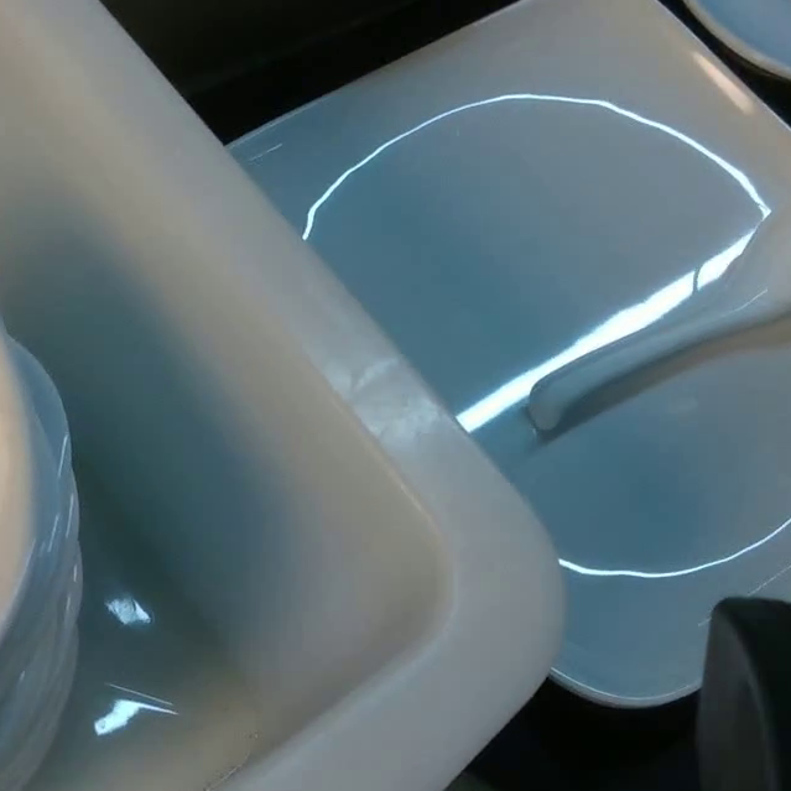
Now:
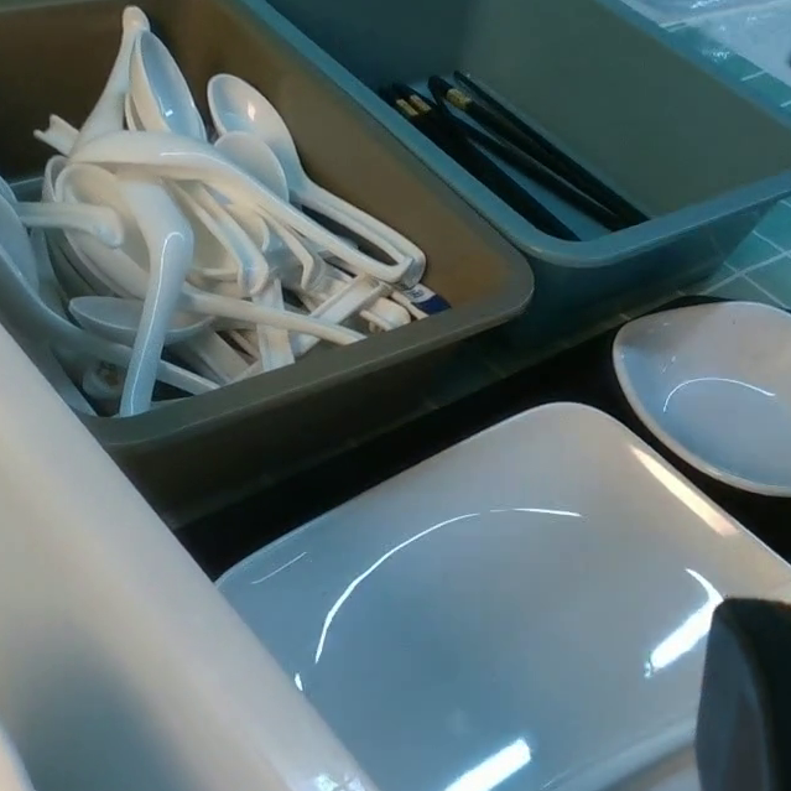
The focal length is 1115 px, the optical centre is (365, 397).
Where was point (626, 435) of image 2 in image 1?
[666, 16]
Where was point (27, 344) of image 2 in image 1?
out of view
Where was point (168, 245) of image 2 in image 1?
out of view
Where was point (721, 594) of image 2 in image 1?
[759, 193]
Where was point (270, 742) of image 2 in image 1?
[268, 287]
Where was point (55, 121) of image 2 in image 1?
out of view
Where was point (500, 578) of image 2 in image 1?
[515, 170]
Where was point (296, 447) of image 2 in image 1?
[293, 16]
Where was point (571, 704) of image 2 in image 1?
[583, 300]
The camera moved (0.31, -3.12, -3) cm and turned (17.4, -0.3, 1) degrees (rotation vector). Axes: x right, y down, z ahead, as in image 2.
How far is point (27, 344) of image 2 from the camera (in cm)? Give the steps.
Match in image 1: out of view, so can't triangulate
Depth ~ 45.7 cm
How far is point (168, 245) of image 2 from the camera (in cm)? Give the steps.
Match in image 1: out of view, so can't triangulate
Depth ~ 46.7 cm
